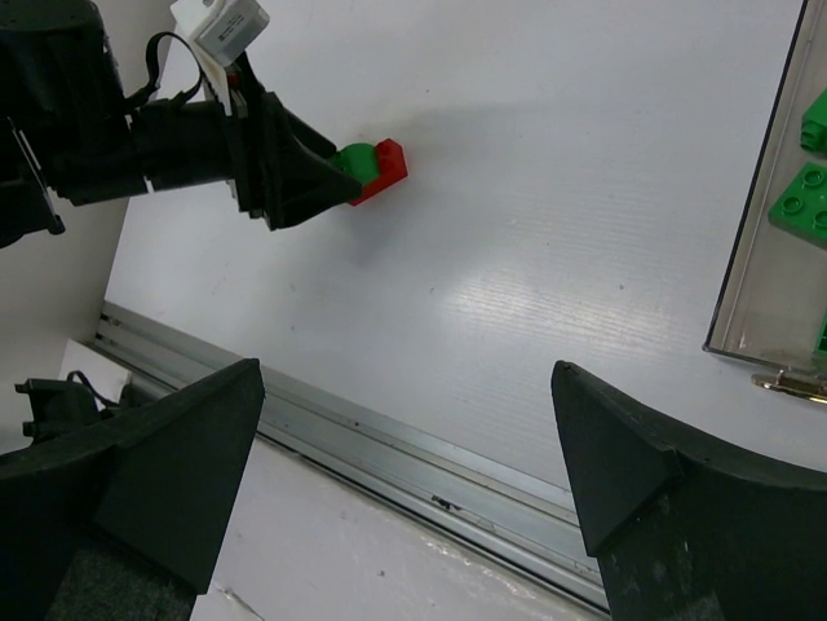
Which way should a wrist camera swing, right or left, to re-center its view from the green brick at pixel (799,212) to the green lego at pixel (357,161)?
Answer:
left
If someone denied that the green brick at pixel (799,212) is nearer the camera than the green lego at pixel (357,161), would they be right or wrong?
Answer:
wrong
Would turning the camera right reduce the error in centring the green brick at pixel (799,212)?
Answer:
yes
